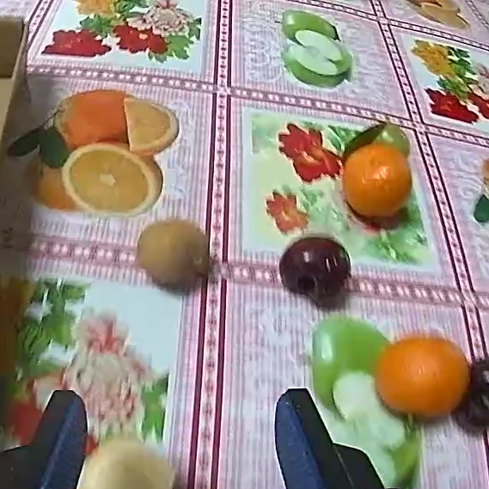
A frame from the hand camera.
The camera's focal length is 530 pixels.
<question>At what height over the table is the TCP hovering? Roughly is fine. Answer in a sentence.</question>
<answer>To bring its tips level with the table, the hand must descend 6 cm.</answer>
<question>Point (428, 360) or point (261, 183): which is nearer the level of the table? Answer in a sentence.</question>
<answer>Of point (428, 360) and point (261, 183), point (261, 183) is lower.</answer>
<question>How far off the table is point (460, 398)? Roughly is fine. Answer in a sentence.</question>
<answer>Relative to the table, the height of point (460, 398) is 2 cm.</answer>
